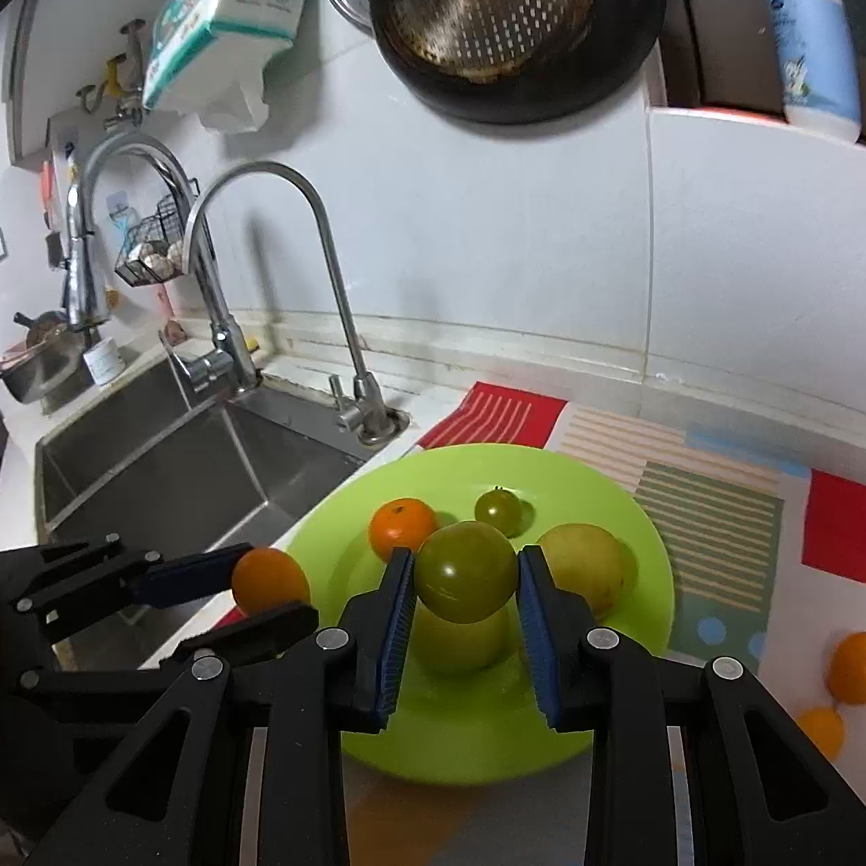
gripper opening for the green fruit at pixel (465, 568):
2.8 cm
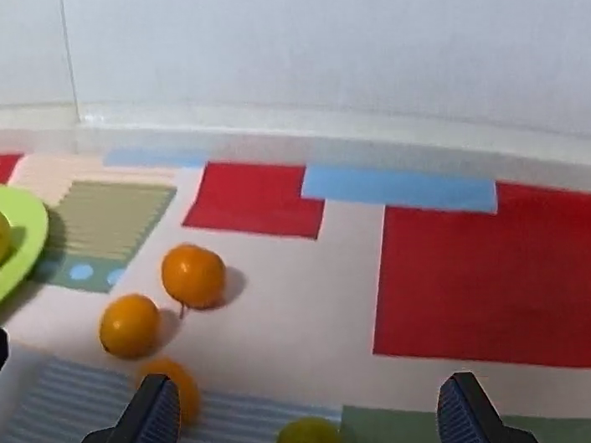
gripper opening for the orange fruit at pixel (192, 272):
3.7 cm
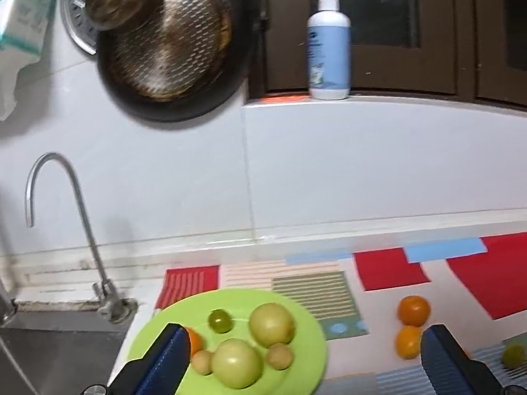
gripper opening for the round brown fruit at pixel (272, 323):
4.7 cm
